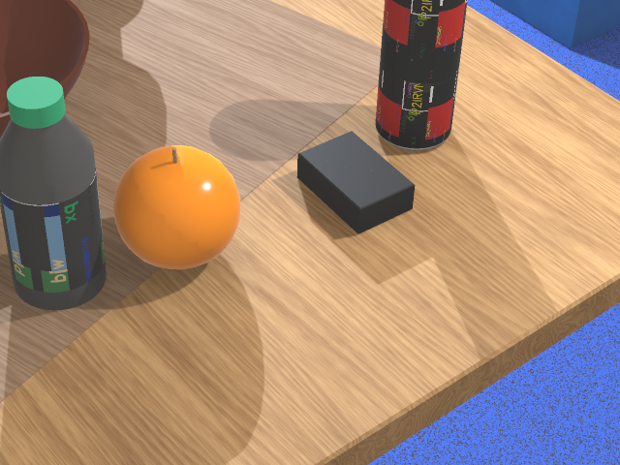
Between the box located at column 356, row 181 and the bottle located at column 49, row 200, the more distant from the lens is the box.
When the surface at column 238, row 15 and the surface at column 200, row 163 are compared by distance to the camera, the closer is the surface at column 200, row 163.
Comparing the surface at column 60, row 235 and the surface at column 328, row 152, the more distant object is the surface at column 328, row 152.
